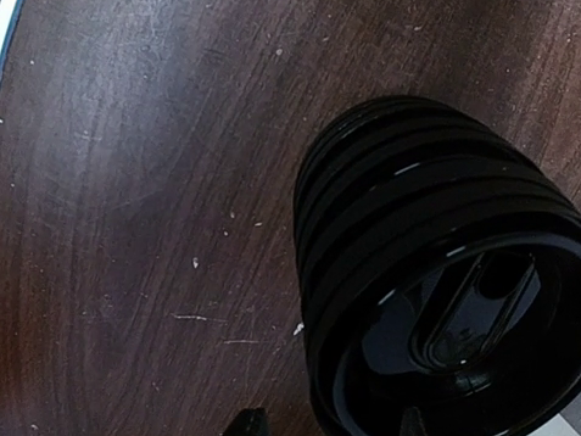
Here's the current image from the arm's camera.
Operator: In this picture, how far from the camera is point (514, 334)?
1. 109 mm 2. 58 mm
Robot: 1
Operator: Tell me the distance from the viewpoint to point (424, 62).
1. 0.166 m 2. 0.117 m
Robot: 1
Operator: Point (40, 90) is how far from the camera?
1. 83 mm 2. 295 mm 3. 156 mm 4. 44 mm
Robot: 3
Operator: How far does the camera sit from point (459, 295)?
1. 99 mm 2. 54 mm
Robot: 1
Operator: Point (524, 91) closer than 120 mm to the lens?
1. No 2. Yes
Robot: 1
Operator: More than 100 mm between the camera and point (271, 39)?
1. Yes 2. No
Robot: 1
